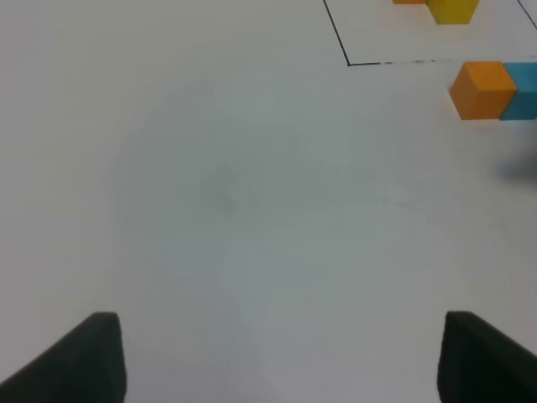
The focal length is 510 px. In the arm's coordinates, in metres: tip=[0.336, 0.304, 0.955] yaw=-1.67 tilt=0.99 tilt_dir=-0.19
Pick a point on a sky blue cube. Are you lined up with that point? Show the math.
Sky blue cube: at (521, 91)
Going straight down, the gripper lands: below the picture
Error right in the picture ≈ 0.252 m
Error up in the picture ≈ 0.298 m
Picture right, in the arm's axes = (cos(yaw), sin(yaw)) = (cos(-1.67), sin(-1.67)) = (-0.099, -0.995)
Picture up, in the arm's axes = (-sin(yaw), cos(yaw)) = (0.995, -0.099)
Move = error right * picture right + error up * picture up = 0.252 * (-0.099, -0.995) + 0.298 * (0.995, -0.099) = (0.272, -0.280) m
Goal = tip + move = (0.336, 0.304) + (0.272, -0.280) = (0.608, 0.024) m
Length of the move = sqrt(0.272^2 + (-0.280)^2) = 0.390 m
Lined up (within 0.02 m)? 0.390 >= 0.02, so no
